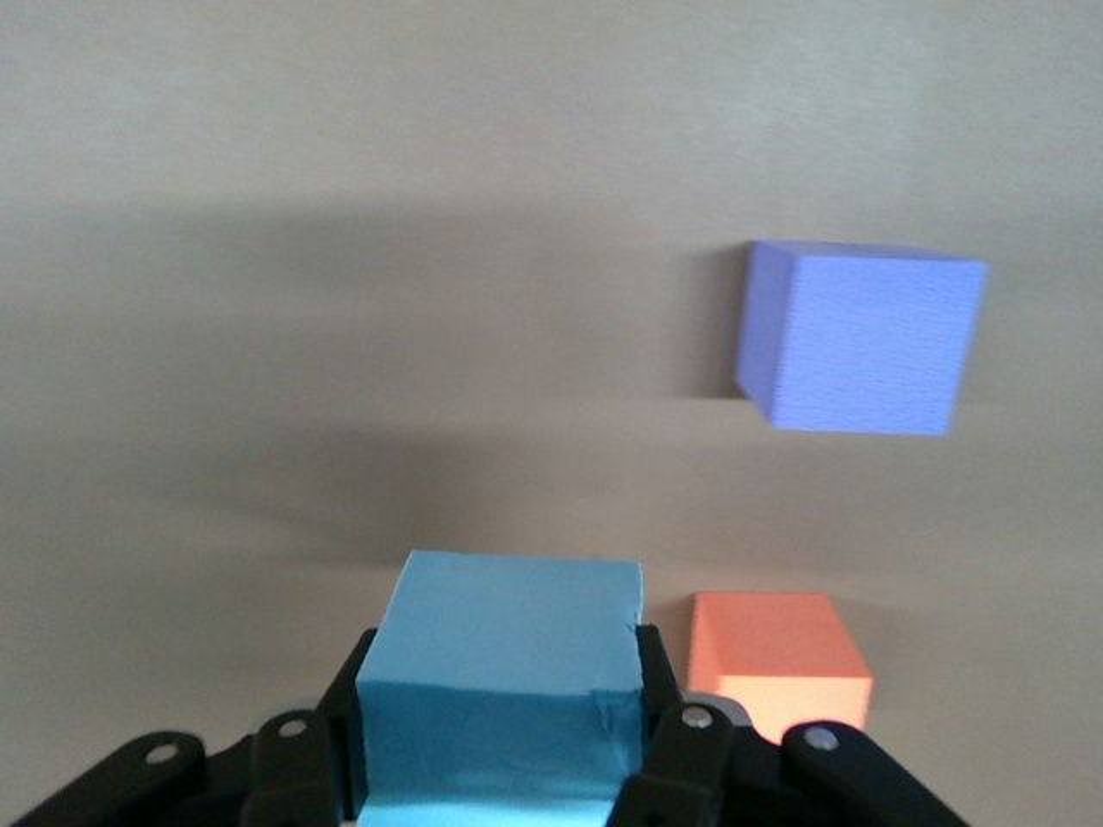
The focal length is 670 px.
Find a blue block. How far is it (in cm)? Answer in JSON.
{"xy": [500, 681], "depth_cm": 13.2}
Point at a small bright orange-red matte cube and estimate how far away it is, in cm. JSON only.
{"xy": [776, 653], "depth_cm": 29.1}
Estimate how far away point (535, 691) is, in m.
0.129
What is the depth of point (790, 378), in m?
0.223
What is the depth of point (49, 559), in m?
0.333
